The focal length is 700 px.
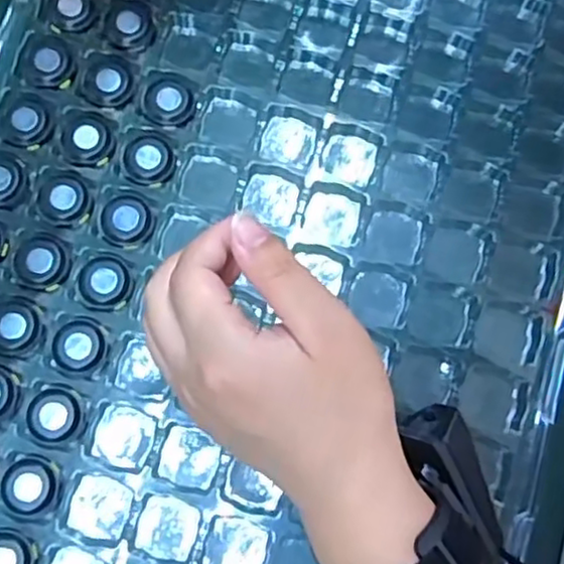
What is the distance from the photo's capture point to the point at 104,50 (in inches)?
16.01

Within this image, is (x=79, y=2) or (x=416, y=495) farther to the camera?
(x=79, y=2)

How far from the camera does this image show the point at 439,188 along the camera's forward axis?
0.405 m

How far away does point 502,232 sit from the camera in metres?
0.402

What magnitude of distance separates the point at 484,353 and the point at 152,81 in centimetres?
24.3

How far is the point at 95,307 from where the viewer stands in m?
0.375

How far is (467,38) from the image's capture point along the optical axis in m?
0.426

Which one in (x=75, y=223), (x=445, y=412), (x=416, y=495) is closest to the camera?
(x=416, y=495)

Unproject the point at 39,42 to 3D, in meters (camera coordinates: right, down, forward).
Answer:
(-0.141, -0.139, 0.404)

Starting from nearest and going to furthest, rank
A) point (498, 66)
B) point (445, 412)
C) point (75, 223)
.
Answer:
point (445, 412)
point (75, 223)
point (498, 66)

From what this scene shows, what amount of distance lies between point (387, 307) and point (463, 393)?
0.062m

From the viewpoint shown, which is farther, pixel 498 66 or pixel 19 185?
pixel 498 66

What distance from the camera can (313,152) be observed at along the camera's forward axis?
41.0 cm

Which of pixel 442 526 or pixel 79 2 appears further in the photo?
pixel 79 2

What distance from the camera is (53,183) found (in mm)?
387

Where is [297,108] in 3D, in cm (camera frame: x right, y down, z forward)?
(0.9, -10.1, 40.6)

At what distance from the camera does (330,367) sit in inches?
10.13

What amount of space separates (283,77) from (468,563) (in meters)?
0.281

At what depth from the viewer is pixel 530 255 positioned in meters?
0.400

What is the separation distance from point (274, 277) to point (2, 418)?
0.615ft

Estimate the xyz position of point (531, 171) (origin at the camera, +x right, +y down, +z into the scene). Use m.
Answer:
(0.144, -0.064, 0.410)

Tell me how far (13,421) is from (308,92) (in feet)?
0.814
